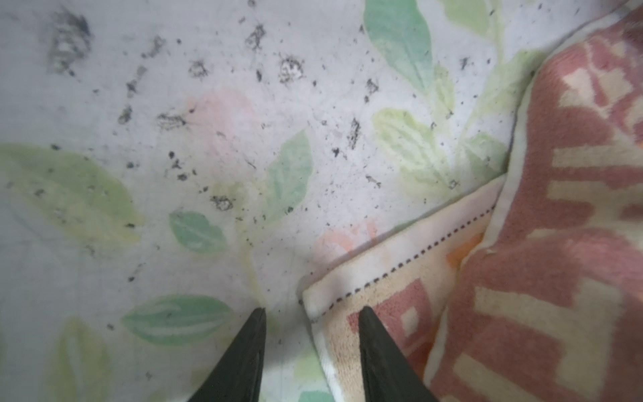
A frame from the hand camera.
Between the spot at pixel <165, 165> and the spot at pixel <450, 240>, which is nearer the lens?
the spot at pixel <165, 165>
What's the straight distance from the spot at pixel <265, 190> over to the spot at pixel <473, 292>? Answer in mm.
103mm
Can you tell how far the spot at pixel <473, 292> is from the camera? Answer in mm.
103mm
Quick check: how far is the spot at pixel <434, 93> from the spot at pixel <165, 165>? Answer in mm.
123mm
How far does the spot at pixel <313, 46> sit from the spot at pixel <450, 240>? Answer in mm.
111mm
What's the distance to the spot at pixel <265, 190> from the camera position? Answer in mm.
92mm
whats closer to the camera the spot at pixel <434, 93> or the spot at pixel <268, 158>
the spot at pixel <268, 158>
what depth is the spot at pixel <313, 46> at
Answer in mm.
92mm
